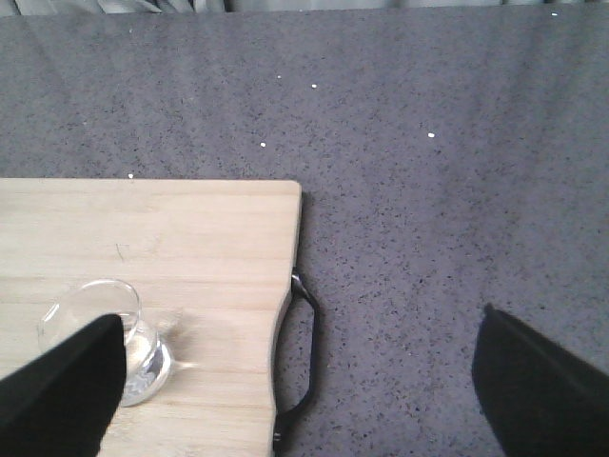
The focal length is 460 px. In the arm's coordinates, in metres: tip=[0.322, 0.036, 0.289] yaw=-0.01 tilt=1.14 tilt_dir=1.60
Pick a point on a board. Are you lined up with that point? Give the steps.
Board: at (204, 249)
Going straight down, the gripper lands: below the image
Error right in the image: about -0.086 m
Error up in the image: about 0.159 m
Image right, in the arm's axes = (cos(yaw), sin(yaw)) = (cos(-0.01), sin(-0.01)) = (1.000, -0.010)
Image up, in the arm's axes = (-sin(yaw), cos(yaw)) = (0.010, 1.000)
Move = error right * image right + error up * image up = -0.086 * (1.000, -0.010) + 0.159 * (0.010, 1.000) = (-0.084, 0.160) m
New position = tip + move = (0.322, 0.036) + (-0.084, 0.160) = (0.238, 0.196) m
Length of the move = sqrt((-0.084)^2 + 0.160^2) = 0.181 m
Lined up (within 0.02 m)? 0.181 >= 0.02, so no
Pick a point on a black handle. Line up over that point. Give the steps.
Black handle: at (284, 419)
Going straight down, the gripper lands: below the image
Error right in the image: about -0.030 m
Error up in the image: about 0.043 m
Image right, in the arm's axes = (cos(yaw), sin(yaw)) = (cos(-0.01), sin(-0.01)) = (1.000, -0.010)
Image up, in the arm's axes = (-sin(yaw), cos(yaw)) = (0.010, 1.000)
Move = error right * image right + error up * image up = -0.030 * (1.000, -0.010) + 0.043 * (0.010, 1.000) = (-0.030, 0.043) m
New position = tip + move = (0.322, 0.036) + (-0.030, 0.043) = (0.292, 0.079) m
Length of the move = sqrt((-0.030)^2 + 0.043^2) = 0.052 m
Lined up before moving (within 0.02 m)? 0.052 >= 0.02, so no
